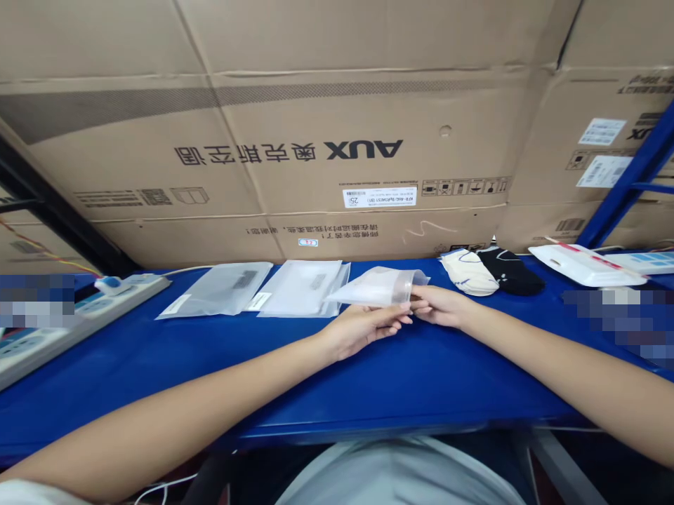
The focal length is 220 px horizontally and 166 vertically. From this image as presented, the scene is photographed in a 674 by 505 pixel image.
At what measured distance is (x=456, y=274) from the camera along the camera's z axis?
435mm

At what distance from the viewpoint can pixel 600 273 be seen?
344 mm

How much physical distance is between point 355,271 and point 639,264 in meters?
0.628

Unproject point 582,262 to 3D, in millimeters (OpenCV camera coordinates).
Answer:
(497, 27, 373)

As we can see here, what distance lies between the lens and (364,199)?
17.64 inches

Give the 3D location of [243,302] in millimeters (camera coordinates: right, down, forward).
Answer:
(-165, 123, 458)

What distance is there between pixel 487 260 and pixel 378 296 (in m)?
0.321

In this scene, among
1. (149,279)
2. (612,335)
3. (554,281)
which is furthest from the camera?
(149,279)

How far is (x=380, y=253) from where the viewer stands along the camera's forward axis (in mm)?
545

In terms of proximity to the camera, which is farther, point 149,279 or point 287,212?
point 149,279

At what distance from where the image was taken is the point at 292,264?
1.883 ft

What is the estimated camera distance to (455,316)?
28.7 centimetres

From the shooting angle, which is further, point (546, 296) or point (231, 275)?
point (231, 275)

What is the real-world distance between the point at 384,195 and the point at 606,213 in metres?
0.507

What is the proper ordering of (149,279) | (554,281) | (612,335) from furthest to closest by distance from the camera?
(149,279) > (554,281) > (612,335)

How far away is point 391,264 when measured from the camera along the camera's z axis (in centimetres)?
54.2

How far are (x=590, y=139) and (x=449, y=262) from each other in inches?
15.42

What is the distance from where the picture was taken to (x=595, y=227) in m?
0.428

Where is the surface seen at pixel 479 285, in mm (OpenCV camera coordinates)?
(269, 82, 382)

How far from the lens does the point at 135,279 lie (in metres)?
0.564

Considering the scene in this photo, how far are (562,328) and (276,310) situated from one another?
0.516 metres

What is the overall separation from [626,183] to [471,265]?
14.75 inches
